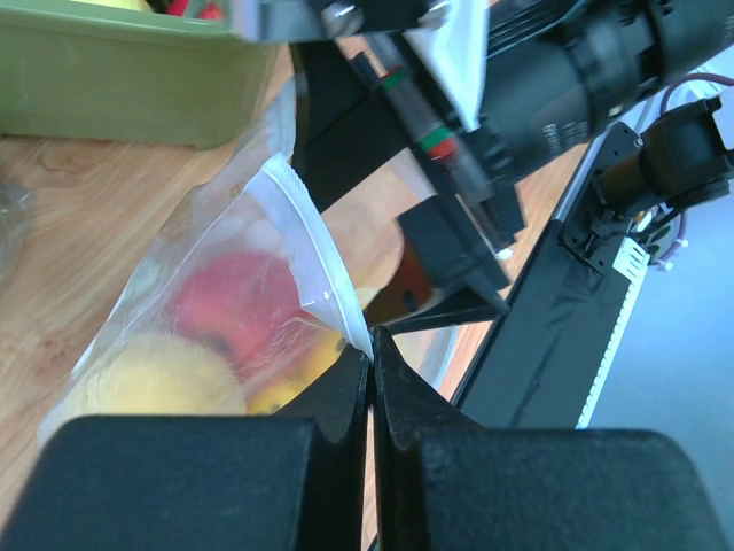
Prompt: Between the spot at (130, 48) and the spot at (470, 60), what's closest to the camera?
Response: The spot at (470, 60).

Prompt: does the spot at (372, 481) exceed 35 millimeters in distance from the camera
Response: Yes.

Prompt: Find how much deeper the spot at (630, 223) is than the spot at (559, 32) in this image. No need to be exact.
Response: Approx. 376 millimeters.

